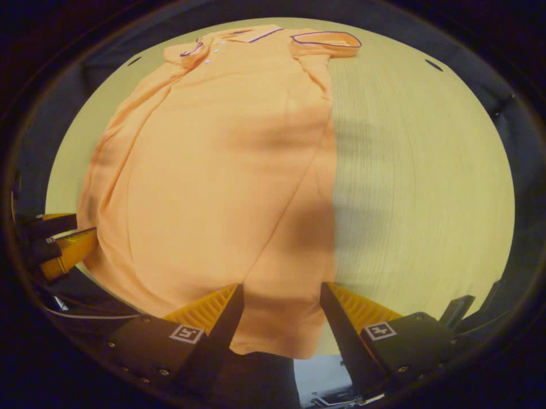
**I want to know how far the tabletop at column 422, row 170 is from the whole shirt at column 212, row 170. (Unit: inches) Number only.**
7.3

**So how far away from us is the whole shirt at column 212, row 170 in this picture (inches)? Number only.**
5.4

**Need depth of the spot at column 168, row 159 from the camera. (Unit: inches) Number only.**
5.6

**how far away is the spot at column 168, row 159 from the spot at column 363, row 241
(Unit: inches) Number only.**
7.2

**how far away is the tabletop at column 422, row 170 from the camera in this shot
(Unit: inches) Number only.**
4.8

